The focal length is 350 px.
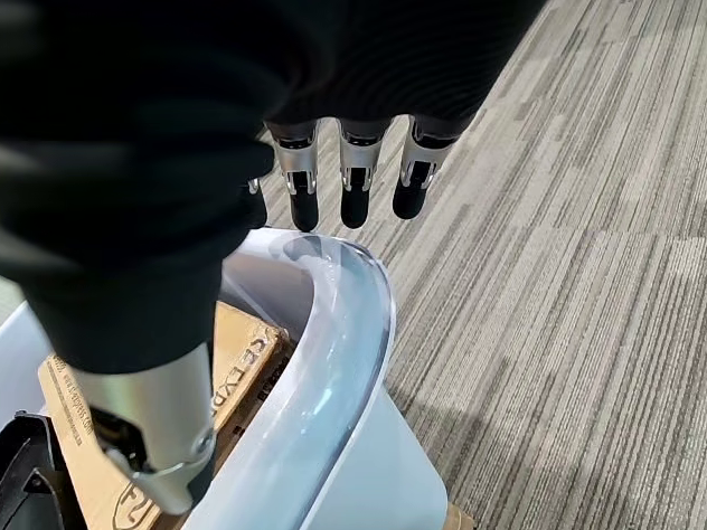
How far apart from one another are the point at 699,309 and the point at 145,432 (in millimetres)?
596

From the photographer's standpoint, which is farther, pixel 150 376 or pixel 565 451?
pixel 565 451

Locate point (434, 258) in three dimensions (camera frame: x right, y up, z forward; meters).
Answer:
(0.158, 0.011, 0.704)

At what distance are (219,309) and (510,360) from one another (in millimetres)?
416

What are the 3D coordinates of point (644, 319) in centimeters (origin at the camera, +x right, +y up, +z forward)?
(36.9, -7.0, 46.5)

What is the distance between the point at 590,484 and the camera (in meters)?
0.377

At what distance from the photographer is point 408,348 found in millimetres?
591

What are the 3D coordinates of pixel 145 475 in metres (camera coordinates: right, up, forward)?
(-0.046, -0.046, 0.073)

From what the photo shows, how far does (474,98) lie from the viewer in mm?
88

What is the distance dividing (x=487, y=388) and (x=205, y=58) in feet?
1.720

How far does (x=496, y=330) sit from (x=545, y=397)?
11.7 centimetres

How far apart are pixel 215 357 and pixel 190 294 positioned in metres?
0.172

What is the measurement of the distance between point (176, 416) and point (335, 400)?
0.055m

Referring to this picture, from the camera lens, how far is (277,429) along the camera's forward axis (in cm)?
10.9

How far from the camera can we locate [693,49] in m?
0.738

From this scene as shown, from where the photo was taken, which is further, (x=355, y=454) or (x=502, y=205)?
(x=502, y=205)

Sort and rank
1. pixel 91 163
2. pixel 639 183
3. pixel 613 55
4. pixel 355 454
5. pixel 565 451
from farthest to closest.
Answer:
pixel 613 55 > pixel 639 183 > pixel 565 451 > pixel 355 454 > pixel 91 163

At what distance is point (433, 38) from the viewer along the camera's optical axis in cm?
7.1

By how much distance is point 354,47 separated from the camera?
7.0 cm

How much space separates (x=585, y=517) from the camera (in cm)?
36.2

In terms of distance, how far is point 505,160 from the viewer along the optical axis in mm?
787

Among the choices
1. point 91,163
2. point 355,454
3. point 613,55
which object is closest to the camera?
point 91,163
